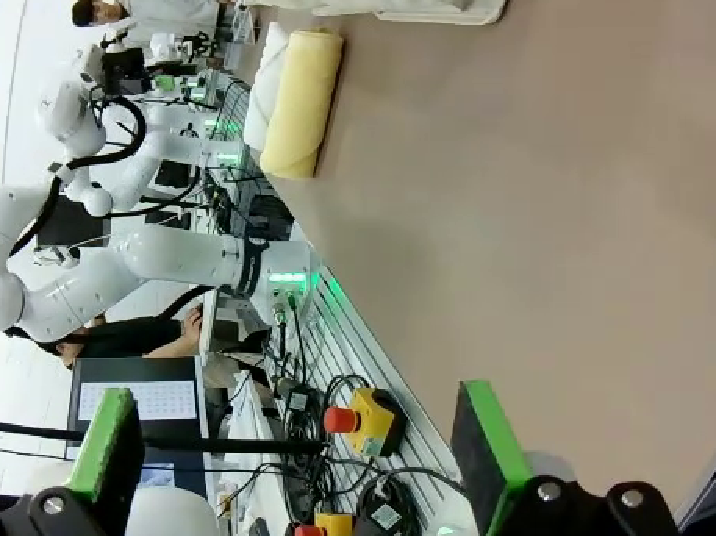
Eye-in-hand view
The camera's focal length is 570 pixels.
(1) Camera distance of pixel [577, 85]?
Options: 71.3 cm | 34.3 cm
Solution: 34.3 cm
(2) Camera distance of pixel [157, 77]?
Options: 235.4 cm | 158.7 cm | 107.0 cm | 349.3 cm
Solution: 107.0 cm
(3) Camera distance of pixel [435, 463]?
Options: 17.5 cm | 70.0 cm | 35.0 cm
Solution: 70.0 cm
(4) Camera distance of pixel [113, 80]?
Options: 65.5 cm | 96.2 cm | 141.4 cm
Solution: 96.2 cm
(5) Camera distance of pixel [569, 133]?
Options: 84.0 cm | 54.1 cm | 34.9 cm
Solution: 34.9 cm
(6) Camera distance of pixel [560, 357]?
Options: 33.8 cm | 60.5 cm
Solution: 33.8 cm
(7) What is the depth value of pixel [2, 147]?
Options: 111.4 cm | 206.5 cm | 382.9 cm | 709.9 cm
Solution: 382.9 cm
